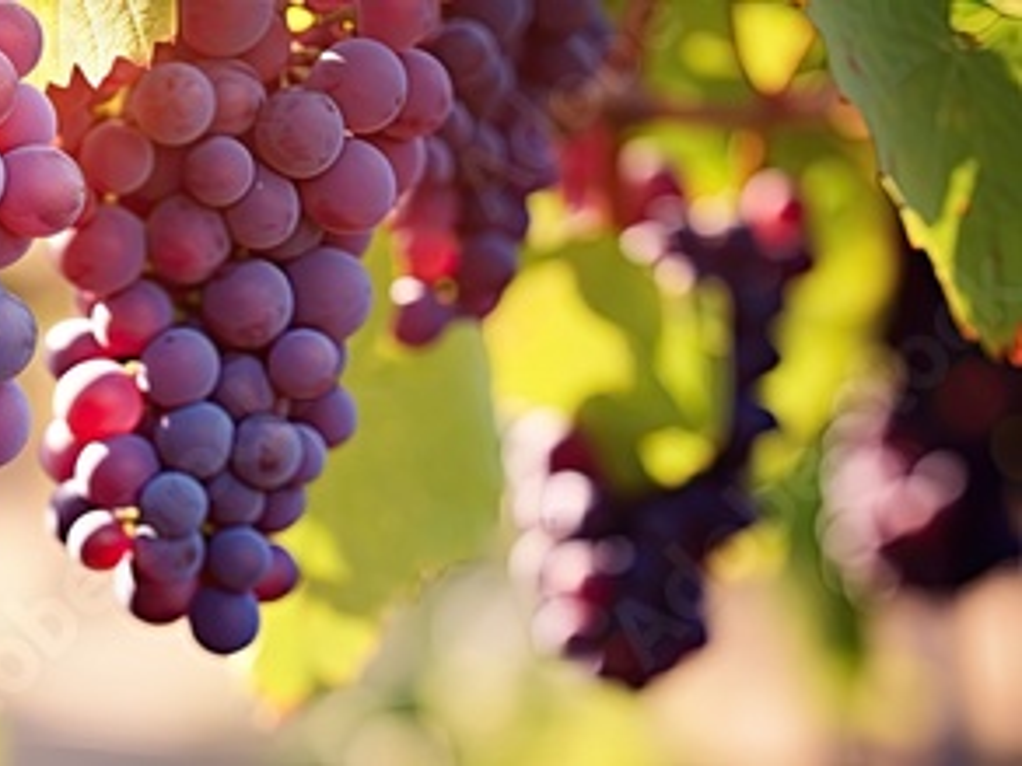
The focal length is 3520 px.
Question: Work out how far the grape leaf seen at x=386, y=505 is from the camera's viewpoint. In metres, please. Roughly is fine.
Answer: 0.84

Question: How long is it, the grape bunch seen at x=666, y=529? In metres, please. Roughly is fine.
Answer: 0.14

Question: Distance of the grape bunch seen at x=666, y=529 from the lens? In metres, please. Roughly is fine.
Answer: 0.93

